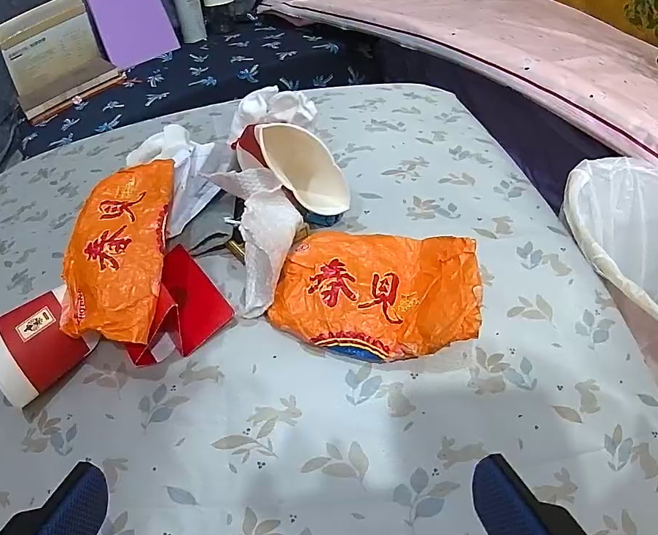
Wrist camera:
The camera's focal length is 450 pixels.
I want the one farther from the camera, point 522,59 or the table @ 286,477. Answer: point 522,59
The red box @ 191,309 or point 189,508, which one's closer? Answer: point 189,508
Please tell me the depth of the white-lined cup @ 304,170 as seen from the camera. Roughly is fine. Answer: 31 cm
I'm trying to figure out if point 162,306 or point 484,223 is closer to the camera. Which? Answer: point 162,306
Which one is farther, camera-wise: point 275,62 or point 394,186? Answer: point 275,62
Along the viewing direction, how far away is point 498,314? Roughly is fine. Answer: 28 cm
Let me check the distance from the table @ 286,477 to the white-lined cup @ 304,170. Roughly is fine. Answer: 20 cm
